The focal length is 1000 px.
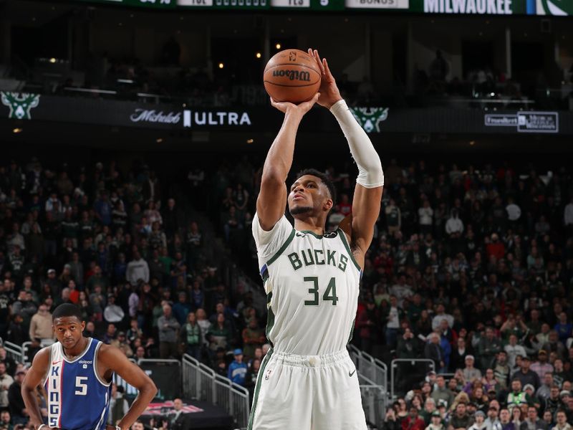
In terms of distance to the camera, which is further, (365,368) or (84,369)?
(365,368)

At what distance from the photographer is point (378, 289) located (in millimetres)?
20734

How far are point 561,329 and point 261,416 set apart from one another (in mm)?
16012

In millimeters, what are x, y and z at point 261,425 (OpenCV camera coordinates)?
(-129, 1098, 5242)

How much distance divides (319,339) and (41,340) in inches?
490

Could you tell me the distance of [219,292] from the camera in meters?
20.7

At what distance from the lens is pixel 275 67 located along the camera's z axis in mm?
5641

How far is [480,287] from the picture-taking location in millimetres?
22125

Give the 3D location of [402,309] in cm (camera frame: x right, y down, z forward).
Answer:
(233, 191, 2019)

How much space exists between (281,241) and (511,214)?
1988 centimetres

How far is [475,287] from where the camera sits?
22094 millimetres

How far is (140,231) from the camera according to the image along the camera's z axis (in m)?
21.9

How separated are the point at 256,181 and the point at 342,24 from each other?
6.66 meters

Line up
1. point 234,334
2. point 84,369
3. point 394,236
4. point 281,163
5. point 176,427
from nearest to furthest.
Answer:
point 281,163 < point 84,369 < point 176,427 < point 234,334 < point 394,236

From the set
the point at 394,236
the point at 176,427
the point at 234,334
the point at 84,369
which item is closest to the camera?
the point at 84,369

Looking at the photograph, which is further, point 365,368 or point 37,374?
point 365,368

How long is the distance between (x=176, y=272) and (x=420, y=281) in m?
5.36

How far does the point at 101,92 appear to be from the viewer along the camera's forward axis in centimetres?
2367

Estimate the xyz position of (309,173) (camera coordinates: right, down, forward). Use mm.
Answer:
(128, -234, 5703)

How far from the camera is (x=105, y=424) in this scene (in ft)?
23.2

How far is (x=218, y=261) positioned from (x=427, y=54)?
10118 mm

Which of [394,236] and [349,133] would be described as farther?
[394,236]

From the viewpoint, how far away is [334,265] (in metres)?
5.43
